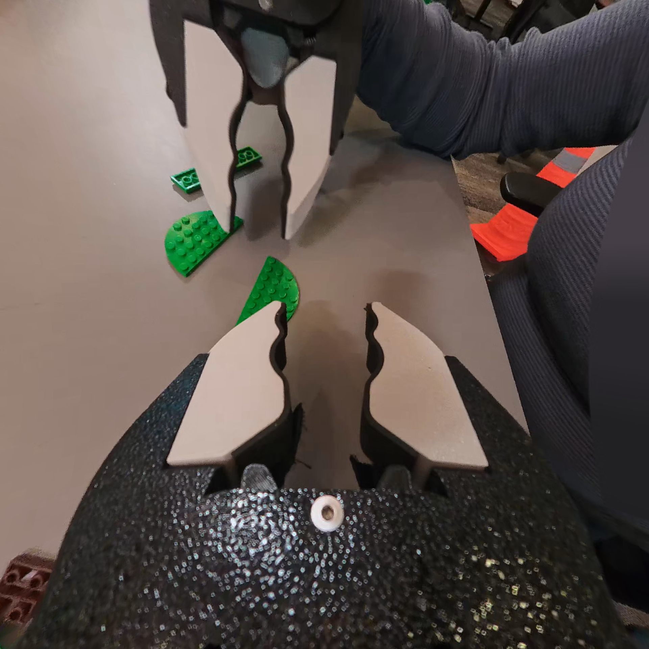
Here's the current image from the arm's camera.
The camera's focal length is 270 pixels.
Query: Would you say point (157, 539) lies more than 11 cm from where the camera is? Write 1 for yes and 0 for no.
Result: 0
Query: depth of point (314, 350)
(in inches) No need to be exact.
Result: The depth is 7 in.
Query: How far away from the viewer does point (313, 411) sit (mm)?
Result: 165 mm.
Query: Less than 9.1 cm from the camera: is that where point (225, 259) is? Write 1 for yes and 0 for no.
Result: 0
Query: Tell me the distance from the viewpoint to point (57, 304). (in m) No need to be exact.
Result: 0.15 m from the camera.
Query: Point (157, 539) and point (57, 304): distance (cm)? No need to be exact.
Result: 16 cm or so.
